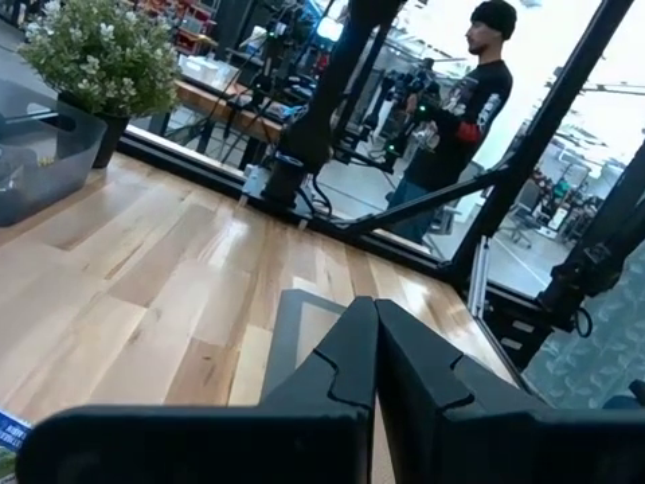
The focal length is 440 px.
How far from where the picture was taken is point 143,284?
43.2 cm

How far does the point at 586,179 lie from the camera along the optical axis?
350.5cm

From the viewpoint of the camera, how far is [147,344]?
0.358 m

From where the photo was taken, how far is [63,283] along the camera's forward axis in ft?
1.257

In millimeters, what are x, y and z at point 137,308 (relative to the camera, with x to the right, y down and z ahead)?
(-164, 59, 394)

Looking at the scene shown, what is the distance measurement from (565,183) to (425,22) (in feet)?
5.950

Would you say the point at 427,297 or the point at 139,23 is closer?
the point at 139,23

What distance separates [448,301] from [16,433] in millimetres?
651

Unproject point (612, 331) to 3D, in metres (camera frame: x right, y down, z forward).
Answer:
(1.856, 0.572, 2.684)

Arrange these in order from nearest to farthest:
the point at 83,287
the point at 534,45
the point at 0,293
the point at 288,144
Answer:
the point at 0,293, the point at 83,287, the point at 288,144, the point at 534,45

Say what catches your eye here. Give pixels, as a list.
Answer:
- person (457, 114)

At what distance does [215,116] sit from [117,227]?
1.484 m

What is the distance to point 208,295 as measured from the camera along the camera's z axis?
0.461 meters

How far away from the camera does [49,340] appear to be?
320 mm

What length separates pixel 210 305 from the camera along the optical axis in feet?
1.459

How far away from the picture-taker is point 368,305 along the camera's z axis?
0.098 m

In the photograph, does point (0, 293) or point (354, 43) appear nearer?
point (0, 293)

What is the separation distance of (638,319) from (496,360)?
8.502ft
